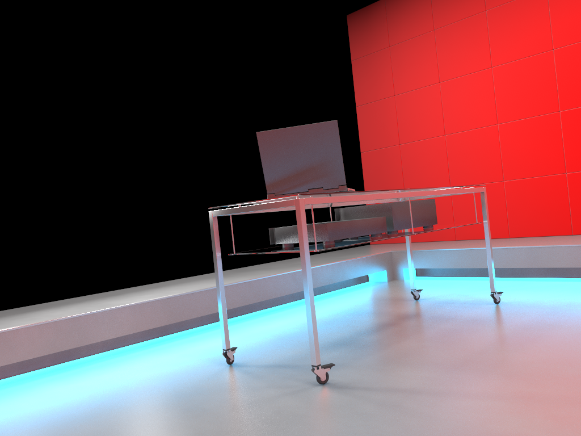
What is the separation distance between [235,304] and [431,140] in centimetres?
276

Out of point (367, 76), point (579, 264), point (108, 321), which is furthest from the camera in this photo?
point (367, 76)

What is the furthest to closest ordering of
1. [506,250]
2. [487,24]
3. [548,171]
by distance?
[487,24] → [548,171] → [506,250]

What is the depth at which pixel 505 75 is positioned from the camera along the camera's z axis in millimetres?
4319

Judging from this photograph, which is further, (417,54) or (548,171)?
(417,54)

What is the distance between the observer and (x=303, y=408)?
5.26 ft

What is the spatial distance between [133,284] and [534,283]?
277 centimetres

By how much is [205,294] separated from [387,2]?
370 centimetres

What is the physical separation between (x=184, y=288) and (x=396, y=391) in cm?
176

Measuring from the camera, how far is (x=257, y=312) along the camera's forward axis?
3419mm

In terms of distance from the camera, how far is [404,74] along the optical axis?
5.01 meters

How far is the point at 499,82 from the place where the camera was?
4364mm

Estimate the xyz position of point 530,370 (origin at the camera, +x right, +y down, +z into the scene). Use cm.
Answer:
(83, 53, 173)

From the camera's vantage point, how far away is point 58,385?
2152 mm

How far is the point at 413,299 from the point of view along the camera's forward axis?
3.31m

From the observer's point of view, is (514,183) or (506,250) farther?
(514,183)

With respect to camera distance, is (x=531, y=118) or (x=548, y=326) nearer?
(x=548, y=326)

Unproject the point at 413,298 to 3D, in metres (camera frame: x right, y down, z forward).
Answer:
(0.82, 0.54, 3.35)

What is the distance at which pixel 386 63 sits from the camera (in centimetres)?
515

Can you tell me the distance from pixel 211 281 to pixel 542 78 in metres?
3.12

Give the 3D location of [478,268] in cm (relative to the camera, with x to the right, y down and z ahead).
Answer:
(149, 40, 399)

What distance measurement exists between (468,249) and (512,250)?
1.07ft

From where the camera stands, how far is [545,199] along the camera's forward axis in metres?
4.17
